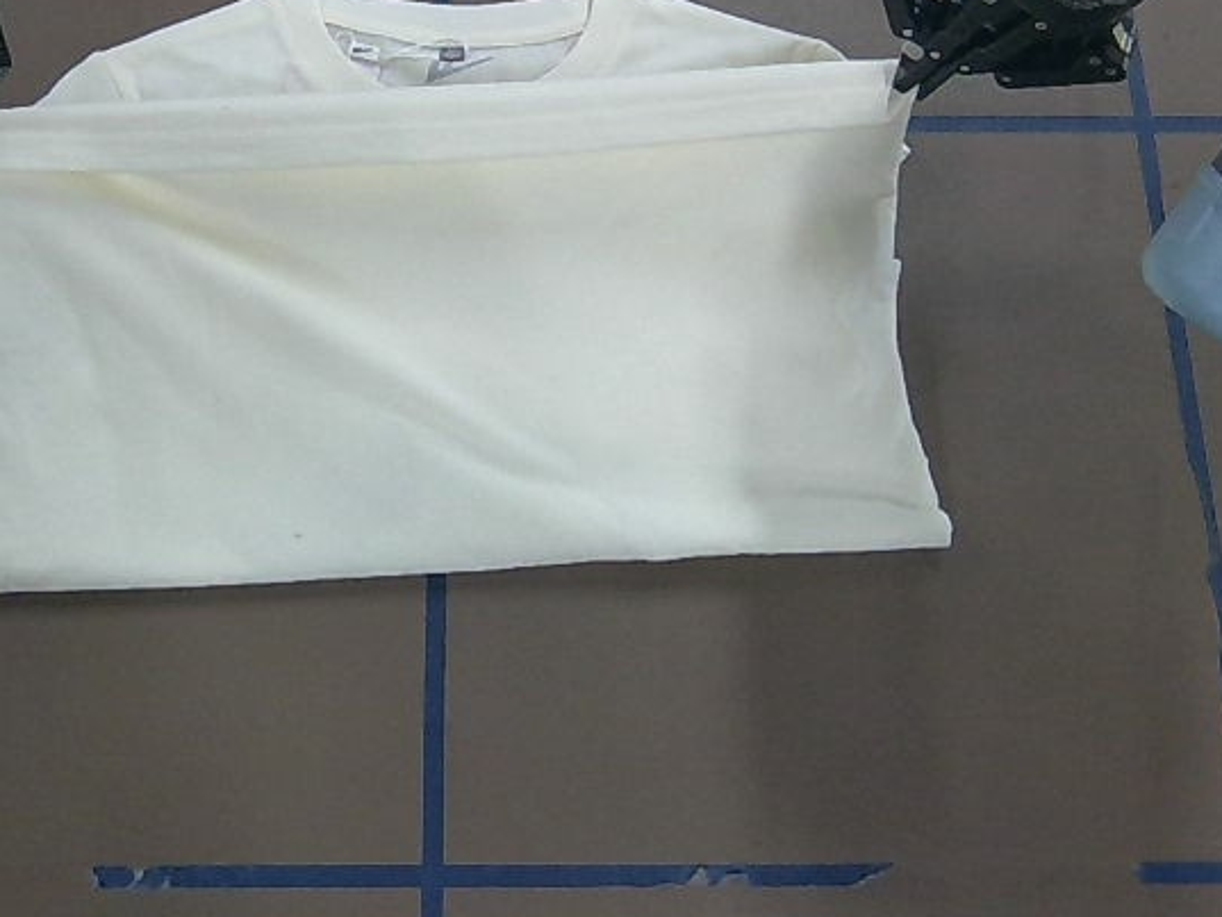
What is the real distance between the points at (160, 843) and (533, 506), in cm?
24.1
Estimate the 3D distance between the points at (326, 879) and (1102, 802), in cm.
37.6
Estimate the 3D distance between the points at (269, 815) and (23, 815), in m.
0.12
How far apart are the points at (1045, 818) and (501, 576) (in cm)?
28.7
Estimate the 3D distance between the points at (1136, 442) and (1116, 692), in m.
0.13
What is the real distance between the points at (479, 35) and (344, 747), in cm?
40.0
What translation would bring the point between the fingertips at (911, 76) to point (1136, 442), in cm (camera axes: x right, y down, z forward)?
13.1, 18.5, 4.9
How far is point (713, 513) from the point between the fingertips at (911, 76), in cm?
23.8
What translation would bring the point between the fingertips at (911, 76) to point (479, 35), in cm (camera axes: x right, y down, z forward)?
-21.3, -4.3, 12.7
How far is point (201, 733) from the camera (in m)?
0.78
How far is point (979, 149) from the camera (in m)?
0.90
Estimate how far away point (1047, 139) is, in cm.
89.9
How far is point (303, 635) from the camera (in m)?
0.80
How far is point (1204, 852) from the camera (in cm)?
76.4
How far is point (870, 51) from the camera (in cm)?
92.0
